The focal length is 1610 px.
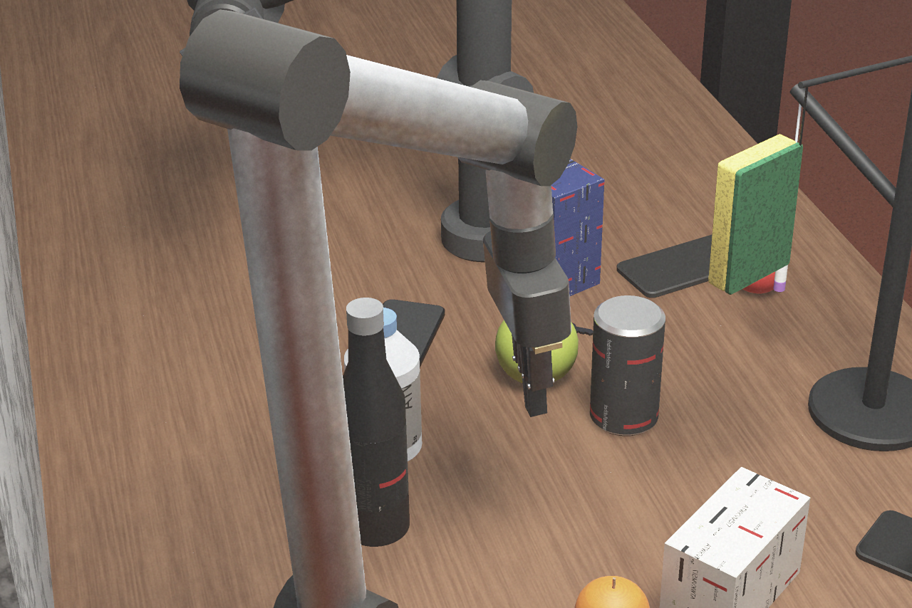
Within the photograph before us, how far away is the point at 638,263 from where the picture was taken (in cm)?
177.0

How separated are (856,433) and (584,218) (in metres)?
0.37

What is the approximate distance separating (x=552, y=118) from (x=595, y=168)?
799 millimetres

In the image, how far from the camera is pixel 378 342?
1309mm

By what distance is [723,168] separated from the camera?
4.132 ft

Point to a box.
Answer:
[737,547]

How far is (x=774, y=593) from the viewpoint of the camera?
1.33 meters

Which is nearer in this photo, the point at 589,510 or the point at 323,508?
the point at 323,508

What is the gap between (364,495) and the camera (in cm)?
137.3

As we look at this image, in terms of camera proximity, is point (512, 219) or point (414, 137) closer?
point (414, 137)

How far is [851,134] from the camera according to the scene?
381.7 centimetres

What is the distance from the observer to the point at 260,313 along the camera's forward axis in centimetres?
98.2

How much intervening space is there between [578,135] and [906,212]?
683 mm

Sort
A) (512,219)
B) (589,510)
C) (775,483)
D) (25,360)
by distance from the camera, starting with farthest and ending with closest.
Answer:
(25,360)
(589,510)
(775,483)
(512,219)

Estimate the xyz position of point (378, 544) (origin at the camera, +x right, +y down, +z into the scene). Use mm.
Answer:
(-67, 210, 1404)

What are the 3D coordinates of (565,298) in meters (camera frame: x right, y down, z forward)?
(0.085, -0.004, 1.245)

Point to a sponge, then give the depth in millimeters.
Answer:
(754, 213), 1282 millimeters

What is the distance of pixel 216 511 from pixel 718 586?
461 millimetres

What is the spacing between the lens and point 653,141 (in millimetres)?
2027
